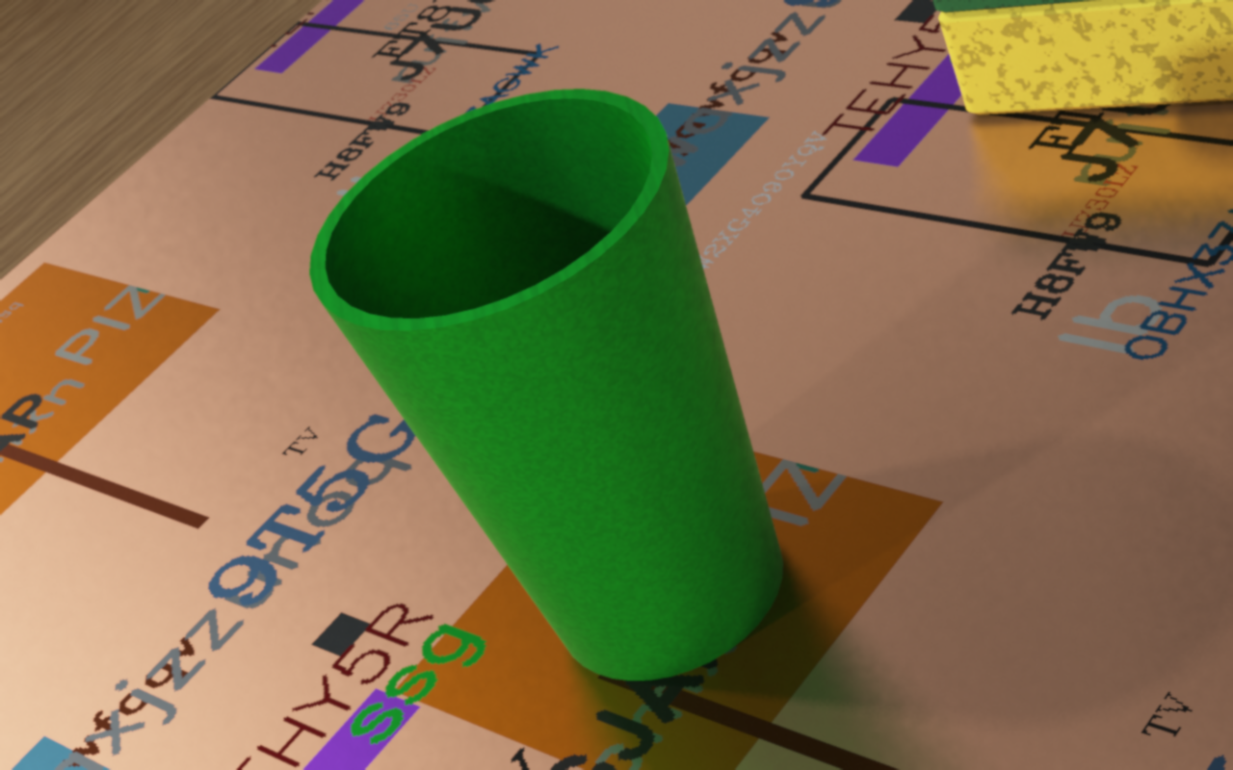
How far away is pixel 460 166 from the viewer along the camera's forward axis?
1.382 feet

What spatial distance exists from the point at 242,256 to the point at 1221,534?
0.966ft

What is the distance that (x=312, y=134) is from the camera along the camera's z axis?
0.65m

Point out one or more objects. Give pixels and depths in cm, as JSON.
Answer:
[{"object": "cup", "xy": [564, 370], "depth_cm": 37.7}]

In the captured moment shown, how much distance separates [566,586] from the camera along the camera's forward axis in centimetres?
41.6

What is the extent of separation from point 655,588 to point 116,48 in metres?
2.56

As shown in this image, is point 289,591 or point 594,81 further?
point 594,81

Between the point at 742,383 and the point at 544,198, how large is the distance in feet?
0.28

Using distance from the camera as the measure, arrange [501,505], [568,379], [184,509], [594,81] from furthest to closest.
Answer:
[594,81], [184,509], [501,505], [568,379]

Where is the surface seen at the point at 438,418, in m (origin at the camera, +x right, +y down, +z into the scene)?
(-0.030, 0.006, 0.388)

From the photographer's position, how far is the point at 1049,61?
1.698 feet

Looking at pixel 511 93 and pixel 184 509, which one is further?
pixel 511 93

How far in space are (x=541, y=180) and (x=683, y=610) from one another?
0.08 m

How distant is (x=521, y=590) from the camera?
46.6cm

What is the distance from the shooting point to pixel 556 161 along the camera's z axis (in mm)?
420

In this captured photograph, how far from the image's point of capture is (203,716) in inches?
18.52

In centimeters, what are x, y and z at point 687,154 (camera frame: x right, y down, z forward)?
(1.8, -5.8, 57.0)

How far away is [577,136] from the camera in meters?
0.41
